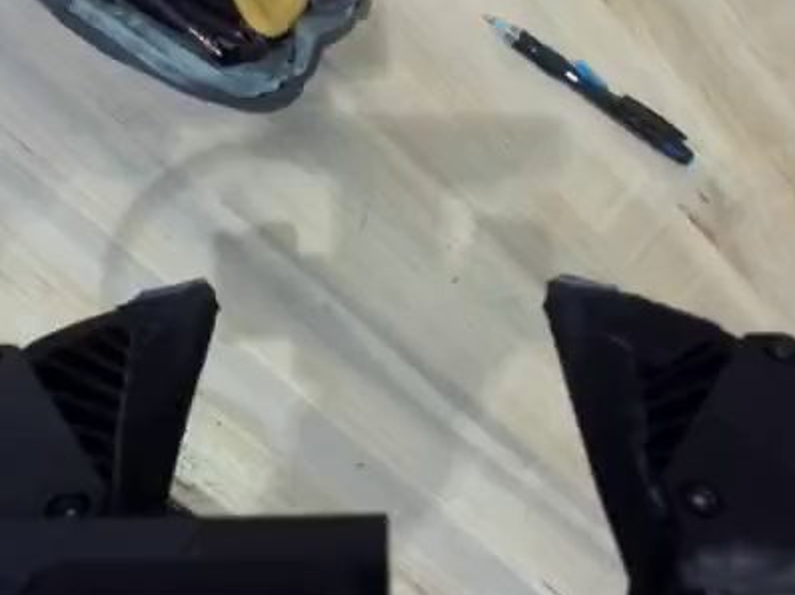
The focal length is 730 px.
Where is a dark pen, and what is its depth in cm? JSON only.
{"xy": [622, 108], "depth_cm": 41.4}
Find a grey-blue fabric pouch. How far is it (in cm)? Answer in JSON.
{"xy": [258, 86], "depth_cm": 33.3}
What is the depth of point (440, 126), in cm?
40.8
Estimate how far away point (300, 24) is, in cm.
35.7
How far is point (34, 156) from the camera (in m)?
0.383
